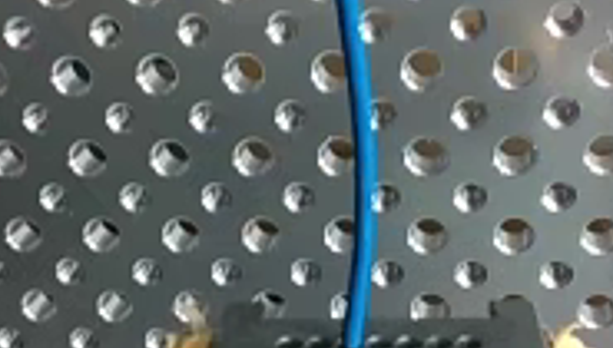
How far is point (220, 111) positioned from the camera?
0.230 metres

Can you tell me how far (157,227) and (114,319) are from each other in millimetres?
30

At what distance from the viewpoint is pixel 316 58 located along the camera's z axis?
22.2cm

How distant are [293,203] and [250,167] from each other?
13mm

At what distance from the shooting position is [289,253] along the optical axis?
0.792 feet

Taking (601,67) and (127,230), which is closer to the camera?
(601,67)

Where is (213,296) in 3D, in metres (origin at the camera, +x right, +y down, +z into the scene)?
(-0.023, 0.031, 0.250)

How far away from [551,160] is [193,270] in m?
0.091

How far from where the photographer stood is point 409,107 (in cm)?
22.3

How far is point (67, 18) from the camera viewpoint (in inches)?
8.98

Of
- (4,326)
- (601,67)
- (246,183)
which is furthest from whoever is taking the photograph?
(4,326)

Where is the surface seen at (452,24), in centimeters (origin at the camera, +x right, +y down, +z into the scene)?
(3.1, -3.2, 21.4)

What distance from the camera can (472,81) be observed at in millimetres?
218

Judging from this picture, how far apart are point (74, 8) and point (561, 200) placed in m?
0.118

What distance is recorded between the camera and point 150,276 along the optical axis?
25.3cm

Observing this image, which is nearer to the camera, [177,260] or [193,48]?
[193,48]

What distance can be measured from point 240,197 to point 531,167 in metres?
0.069

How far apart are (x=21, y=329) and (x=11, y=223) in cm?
3.1

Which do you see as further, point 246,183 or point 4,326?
point 4,326

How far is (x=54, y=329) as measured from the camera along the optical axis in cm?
26.1

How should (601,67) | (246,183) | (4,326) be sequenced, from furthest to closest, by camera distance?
(4,326), (246,183), (601,67)

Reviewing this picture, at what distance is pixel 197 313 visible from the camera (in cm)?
25.3

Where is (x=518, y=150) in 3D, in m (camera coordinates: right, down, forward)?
(0.048, -0.005, 0.226)
